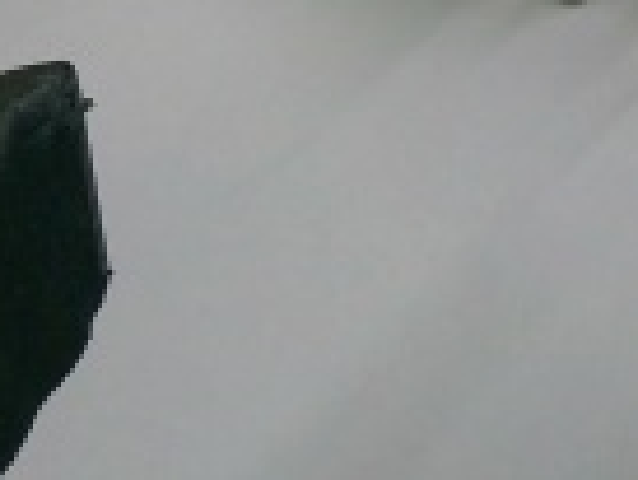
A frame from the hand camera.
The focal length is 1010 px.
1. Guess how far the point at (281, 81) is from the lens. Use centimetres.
26.6
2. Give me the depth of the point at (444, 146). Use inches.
8.9
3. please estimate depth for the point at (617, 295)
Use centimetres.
18.3
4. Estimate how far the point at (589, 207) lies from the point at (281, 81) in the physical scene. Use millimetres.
98
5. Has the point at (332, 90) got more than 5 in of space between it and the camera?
Yes
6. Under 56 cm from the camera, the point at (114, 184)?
Yes
